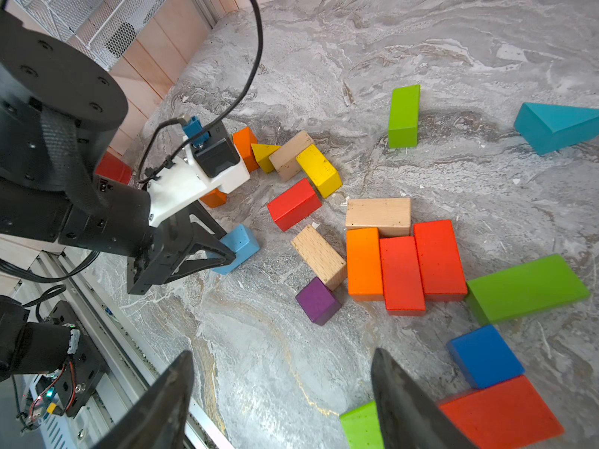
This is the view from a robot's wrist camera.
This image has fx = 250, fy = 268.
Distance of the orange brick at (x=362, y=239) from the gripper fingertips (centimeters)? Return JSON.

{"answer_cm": 16.7}

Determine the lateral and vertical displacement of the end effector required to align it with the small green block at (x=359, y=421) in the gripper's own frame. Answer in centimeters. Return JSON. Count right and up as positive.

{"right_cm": 5.6, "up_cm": -12.2}

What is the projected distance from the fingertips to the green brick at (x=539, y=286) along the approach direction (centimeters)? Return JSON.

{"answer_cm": 7.7}

